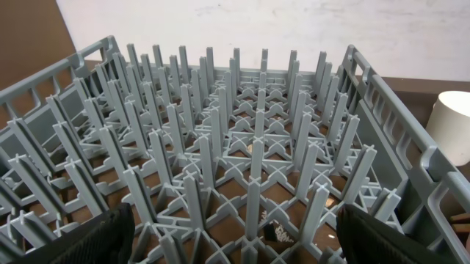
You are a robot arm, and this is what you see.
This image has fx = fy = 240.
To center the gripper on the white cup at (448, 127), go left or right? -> Right.
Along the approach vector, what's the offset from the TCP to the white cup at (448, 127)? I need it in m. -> 0.198 meters.
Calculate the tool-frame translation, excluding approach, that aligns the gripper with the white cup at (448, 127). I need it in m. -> 0.265 meters right, then 0.053 meters down.
